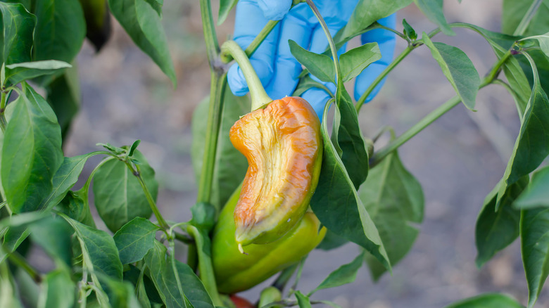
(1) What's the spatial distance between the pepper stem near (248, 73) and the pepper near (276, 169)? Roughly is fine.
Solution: 8 cm.
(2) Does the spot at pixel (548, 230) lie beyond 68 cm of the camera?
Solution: No.
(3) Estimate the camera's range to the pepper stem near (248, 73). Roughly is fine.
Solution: 48 cm.
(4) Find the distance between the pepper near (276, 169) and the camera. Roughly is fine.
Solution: 44 cm.
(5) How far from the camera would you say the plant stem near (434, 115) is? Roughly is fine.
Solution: 52 cm.
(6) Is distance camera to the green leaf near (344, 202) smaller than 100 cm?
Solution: Yes.
